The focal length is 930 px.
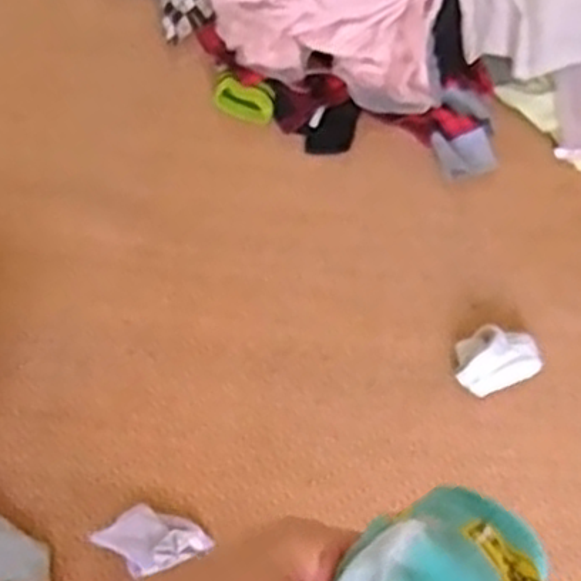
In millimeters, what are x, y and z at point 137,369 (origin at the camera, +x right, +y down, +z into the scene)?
(-157, 82, 957)

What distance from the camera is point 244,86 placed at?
1.084m

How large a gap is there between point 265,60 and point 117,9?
213 mm

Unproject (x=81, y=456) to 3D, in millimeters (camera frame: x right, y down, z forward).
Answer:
(-208, 166, 918)

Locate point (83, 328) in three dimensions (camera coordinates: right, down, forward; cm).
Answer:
(-21.7, 4.1, 98.5)

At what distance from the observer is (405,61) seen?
3.404 ft

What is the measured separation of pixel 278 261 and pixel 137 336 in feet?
0.559

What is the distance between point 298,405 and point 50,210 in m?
0.361

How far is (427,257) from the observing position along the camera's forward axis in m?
1.004

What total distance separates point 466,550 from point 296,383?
58.2 centimetres

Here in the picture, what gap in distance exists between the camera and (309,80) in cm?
107.5

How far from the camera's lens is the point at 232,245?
1024mm

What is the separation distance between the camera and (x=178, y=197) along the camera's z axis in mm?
1060

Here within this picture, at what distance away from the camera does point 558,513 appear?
2.862ft

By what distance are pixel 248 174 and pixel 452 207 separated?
0.231 m

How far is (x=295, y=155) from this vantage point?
42.16 inches

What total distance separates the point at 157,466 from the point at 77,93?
0.466 metres

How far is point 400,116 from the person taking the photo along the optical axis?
3.449 feet
